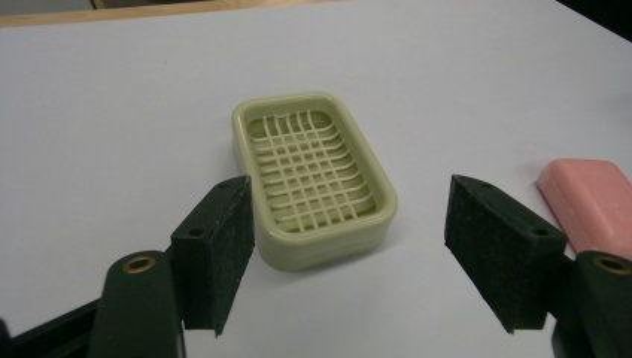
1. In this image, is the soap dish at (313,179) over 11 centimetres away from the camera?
Yes
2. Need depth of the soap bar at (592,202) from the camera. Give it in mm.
Approx. 218 millimetres
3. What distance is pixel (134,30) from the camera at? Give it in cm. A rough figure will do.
Approx. 33 centimetres
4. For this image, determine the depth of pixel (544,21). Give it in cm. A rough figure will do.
Approx. 46 centimetres
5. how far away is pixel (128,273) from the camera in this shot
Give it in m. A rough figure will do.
Approx. 0.06 metres
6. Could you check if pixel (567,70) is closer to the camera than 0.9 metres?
Yes
